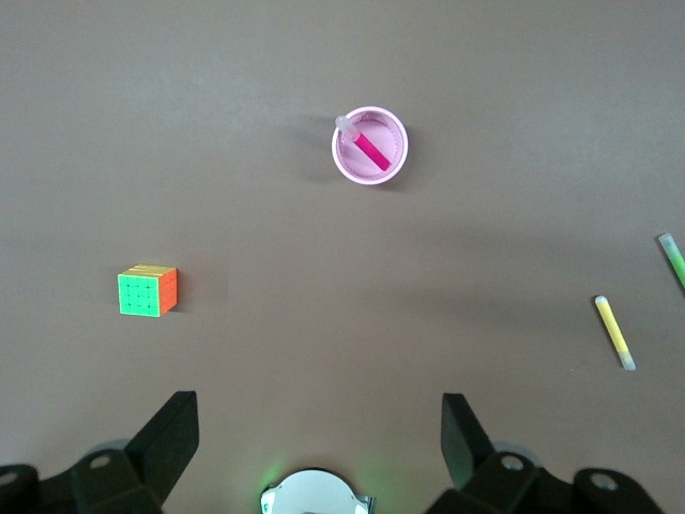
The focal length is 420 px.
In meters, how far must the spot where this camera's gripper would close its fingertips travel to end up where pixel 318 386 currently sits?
0.532

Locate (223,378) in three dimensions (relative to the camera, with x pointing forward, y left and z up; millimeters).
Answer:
(680, 201, -192)

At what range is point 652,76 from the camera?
544mm

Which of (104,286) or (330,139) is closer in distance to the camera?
(330,139)

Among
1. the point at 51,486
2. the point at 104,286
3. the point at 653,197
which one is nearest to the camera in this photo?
the point at 51,486

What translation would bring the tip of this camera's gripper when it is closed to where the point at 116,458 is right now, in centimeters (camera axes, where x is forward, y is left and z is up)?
(-5.9, 4.9, 1.2)

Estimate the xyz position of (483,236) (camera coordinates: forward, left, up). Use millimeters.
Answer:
(605, -201, 37)

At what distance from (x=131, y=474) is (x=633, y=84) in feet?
2.256

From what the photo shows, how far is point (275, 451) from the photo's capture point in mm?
710

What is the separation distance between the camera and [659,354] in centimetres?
63.9

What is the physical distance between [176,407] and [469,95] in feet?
1.811

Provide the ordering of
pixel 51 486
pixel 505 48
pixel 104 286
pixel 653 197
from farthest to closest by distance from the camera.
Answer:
pixel 104 286 → pixel 653 197 → pixel 505 48 → pixel 51 486

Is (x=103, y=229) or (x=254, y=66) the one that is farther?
(x=103, y=229)

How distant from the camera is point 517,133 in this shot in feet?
1.867

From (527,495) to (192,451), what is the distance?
0.110m

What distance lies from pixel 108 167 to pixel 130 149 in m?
0.044

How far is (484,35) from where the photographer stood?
541 mm

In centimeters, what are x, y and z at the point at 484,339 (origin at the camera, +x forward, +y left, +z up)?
(64.5, -21.6, -12.2)

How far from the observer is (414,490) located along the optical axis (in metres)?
0.717

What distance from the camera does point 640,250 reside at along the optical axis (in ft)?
1.973

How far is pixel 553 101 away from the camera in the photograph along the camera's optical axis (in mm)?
557

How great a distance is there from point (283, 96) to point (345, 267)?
256mm

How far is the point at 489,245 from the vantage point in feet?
1.997

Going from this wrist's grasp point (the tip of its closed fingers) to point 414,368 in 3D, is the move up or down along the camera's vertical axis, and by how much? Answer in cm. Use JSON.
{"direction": "down", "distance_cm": 10.9}

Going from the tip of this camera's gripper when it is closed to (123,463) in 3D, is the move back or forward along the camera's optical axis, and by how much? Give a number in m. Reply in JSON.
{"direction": "back", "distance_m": 0.060}

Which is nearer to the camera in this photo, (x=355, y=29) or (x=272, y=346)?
(x=355, y=29)

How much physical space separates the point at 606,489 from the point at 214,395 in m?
0.679
